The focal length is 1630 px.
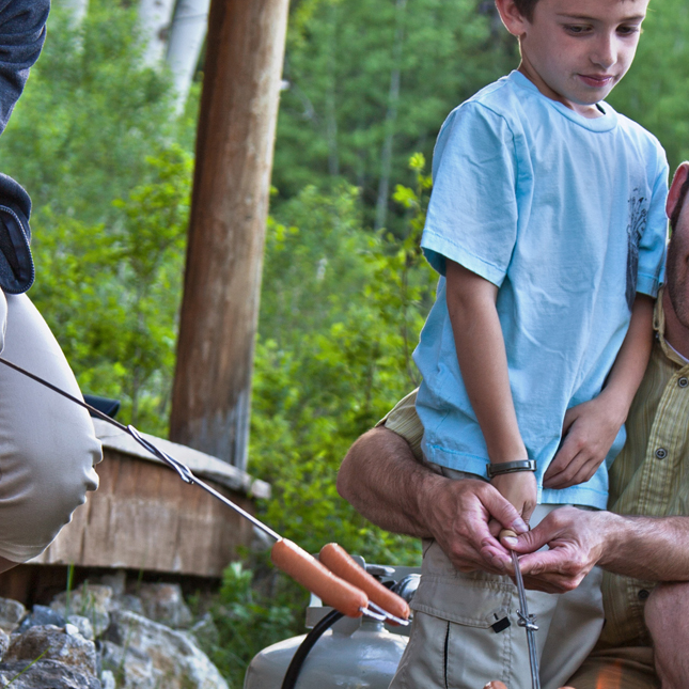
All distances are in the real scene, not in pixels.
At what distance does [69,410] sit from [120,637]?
1.60 metres

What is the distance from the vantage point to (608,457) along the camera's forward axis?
112 inches

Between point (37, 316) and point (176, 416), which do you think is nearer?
point (37, 316)

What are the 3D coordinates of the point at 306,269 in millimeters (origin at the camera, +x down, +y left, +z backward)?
(-669, 346, -14538)

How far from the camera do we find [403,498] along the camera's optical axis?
2.75m

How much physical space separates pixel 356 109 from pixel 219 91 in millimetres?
26137

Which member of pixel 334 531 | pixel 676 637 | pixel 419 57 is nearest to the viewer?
pixel 676 637

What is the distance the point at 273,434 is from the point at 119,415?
0.94 m

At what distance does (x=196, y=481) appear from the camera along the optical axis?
2.11 metres

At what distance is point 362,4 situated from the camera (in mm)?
30903

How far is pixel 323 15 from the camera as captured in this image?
3131cm

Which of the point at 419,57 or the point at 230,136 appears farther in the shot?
the point at 419,57

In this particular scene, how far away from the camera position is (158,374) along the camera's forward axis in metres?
9.21

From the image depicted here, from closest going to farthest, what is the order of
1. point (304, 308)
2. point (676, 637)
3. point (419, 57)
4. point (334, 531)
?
point (676, 637) → point (334, 531) → point (304, 308) → point (419, 57)

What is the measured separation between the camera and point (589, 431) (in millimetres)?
2679

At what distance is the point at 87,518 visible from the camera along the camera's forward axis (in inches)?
177

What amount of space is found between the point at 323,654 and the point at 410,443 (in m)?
0.46

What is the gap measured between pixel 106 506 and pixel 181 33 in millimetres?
13412

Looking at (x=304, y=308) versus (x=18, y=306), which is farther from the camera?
(x=304, y=308)

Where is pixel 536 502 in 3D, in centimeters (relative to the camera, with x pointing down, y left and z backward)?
(25, -31, -261)

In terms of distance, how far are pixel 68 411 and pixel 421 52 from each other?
28082 mm

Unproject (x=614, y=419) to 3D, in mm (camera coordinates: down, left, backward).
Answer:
(123, -446, -2692)

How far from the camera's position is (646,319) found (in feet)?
9.21
